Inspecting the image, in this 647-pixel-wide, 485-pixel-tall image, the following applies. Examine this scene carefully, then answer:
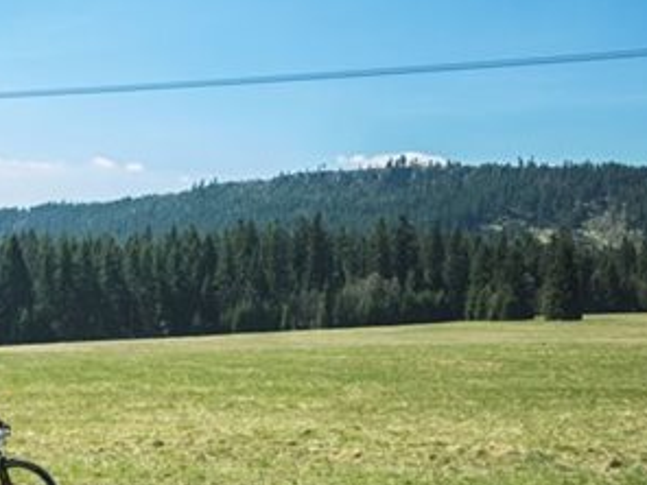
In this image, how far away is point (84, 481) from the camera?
16700 millimetres

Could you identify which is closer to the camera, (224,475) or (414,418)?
(224,475)

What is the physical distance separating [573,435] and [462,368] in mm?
25657

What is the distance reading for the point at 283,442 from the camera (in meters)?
22.7

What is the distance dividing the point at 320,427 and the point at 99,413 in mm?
8184

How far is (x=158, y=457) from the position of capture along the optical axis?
1978cm

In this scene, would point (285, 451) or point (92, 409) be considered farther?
point (92, 409)

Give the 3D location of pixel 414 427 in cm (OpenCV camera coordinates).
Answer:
(272, 567, 2619)

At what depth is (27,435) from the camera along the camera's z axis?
23540mm

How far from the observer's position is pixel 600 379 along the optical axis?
42.5 meters

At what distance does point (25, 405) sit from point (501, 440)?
719 inches

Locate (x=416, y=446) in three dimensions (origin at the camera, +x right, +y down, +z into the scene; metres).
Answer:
(2.35, 5.28, 22.04)

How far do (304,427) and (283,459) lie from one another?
610 centimetres

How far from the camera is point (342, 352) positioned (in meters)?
63.3

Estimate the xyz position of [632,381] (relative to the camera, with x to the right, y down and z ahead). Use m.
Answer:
(14.44, 6.59, 41.39)

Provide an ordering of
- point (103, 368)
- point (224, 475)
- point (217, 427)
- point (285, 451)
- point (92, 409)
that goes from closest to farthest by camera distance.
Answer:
1. point (224, 475)
2. point (285, 451)
3. point (217, 427)
4. point (92, 409)
5. point (103, 368)

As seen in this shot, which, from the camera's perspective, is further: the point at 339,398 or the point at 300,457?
the point at 339,398

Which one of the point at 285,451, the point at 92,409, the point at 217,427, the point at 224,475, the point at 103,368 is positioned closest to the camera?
the point at 224,475

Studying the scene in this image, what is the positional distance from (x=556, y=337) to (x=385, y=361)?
2861cm

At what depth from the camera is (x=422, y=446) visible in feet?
72.3

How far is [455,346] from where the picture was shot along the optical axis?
69263mm

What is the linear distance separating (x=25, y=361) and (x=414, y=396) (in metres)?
31.1

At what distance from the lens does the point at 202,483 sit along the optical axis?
16716mm
